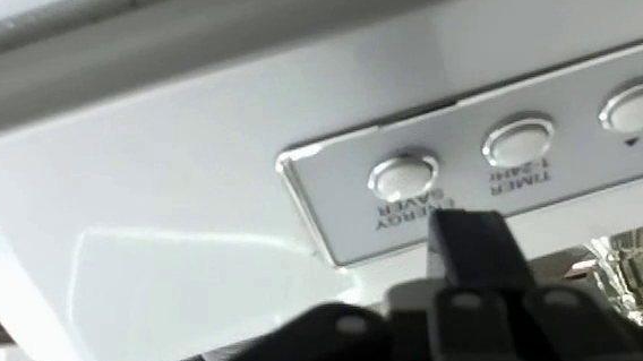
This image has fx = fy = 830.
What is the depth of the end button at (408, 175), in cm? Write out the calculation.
True size: about 1.4 cm
Edges: (370, 186), (435, 169)
Size in the image = sqrt((435 - 370)^2 + (186 - 169)^2) = 67 px
Distance = focal length * true size / size in the image = 830 * 1.4 / 67 = 17.3 cm
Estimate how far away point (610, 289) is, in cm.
68.5
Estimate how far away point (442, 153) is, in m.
0.176
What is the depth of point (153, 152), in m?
0.162
